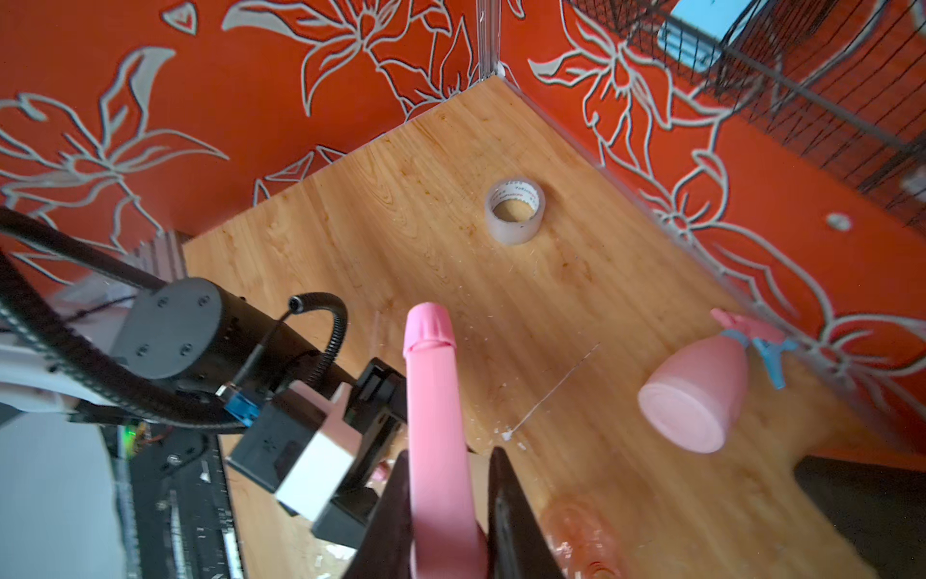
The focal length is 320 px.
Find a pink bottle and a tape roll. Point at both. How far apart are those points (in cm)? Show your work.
Pink bottle: at (692, 394), depth ≈ 32.9 cm
Tape roll: at (509, 232), depth ≈ 50.4 cm
Gap across the image ≈ 23.8 cm
Depth gap = 50.4 - 32.9 = 17.5 cm
Total distance = √(gap across the image² + depth gap²) = √(23.8² + 17.5²) = 29.5 cm
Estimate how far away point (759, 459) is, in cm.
37.2
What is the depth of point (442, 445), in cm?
7.9
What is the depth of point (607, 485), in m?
0.38
